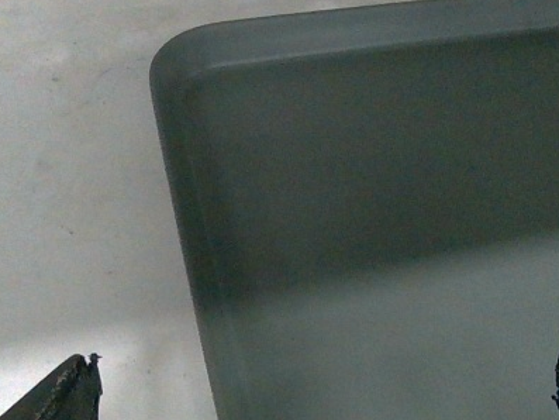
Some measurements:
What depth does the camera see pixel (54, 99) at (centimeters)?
23.9

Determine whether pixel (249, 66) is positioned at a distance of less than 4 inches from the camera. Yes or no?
no

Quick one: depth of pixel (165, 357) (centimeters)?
16.3

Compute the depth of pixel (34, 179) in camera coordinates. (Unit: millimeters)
208

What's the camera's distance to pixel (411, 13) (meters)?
0.273

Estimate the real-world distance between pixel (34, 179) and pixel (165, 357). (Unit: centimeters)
9.1

